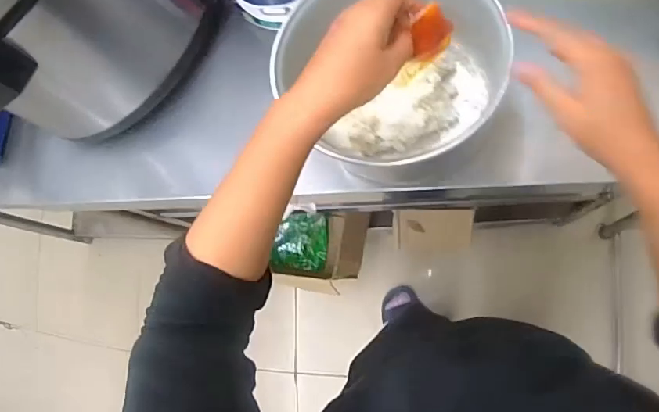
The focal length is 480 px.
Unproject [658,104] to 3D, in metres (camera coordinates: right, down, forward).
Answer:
(0.402, -0.129, 0.487)

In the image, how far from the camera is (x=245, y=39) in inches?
26.59

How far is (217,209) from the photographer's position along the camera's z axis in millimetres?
327

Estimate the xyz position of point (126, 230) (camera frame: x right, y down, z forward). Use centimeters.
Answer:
(-71.0, 8.4, 156.7)

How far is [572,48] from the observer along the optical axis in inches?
10.52

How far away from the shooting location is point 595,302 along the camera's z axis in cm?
103.2

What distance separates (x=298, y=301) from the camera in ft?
4.600

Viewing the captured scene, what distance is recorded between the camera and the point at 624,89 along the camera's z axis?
9.96 inches

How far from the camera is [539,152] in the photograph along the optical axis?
50.8cm

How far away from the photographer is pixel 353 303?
54.79 inches

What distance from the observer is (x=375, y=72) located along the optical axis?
13.13 inches

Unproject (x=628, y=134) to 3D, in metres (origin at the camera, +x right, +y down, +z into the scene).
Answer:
(0.185, -0.045, 0.257)
